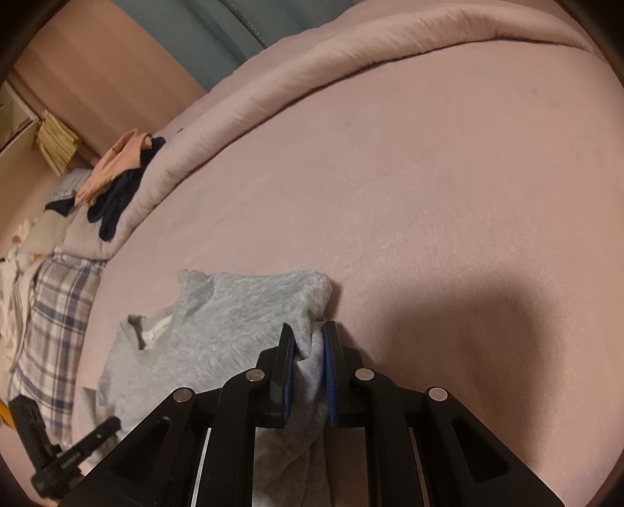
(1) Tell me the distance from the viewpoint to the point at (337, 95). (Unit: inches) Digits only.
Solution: 9.9
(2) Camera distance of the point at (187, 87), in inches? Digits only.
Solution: 31.3
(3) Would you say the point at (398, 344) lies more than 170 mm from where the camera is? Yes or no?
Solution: no
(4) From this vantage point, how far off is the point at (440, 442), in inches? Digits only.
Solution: 1.8
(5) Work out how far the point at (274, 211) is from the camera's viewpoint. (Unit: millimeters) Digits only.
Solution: 190
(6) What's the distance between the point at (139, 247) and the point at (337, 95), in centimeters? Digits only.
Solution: 45.6
